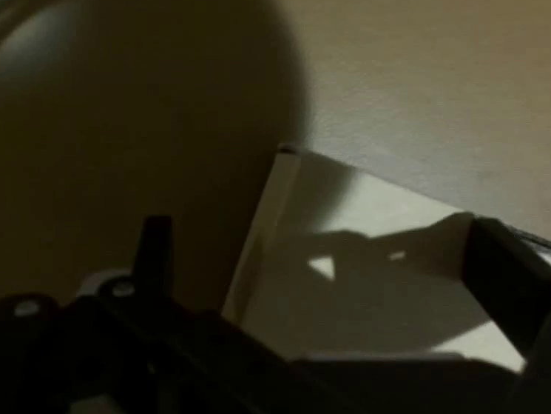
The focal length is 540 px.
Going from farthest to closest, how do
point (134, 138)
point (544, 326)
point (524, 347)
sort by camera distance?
1. point (134, 138)
2. point (524, 347)
3. point (544, 326)

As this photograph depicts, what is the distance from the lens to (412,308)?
17.5 centimetres

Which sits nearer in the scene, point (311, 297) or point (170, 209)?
point (311, 297)

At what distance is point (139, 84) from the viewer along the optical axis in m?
0.201

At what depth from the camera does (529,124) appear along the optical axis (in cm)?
22.8

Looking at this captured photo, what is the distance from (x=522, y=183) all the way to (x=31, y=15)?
0.202m

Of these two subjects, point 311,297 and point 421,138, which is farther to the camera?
point 421,138

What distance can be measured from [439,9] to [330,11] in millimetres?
44

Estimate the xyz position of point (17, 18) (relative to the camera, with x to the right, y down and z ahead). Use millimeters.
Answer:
(-97, -71, 193)

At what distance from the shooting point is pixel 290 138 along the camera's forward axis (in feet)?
0.686

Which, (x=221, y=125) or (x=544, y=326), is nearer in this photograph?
(x=544, y=326)

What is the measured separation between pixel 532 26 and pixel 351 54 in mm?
75

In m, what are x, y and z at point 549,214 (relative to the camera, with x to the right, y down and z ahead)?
(0.109, 0.003, 0.230)

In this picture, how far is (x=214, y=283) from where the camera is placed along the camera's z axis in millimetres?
203

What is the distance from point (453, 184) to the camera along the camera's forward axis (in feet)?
0.724

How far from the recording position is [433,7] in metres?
0.222

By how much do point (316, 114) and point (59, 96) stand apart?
9.8 centimetres

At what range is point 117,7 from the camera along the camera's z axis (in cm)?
20.0

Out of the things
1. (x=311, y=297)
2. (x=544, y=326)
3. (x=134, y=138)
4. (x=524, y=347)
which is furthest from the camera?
(x=134, y=138)

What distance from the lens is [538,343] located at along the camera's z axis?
0.098 m

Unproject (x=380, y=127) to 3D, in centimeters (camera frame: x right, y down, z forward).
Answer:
(4.1, -3.1, 21.7)

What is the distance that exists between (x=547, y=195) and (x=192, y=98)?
5.78 inches

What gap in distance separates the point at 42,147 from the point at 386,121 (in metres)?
0.132
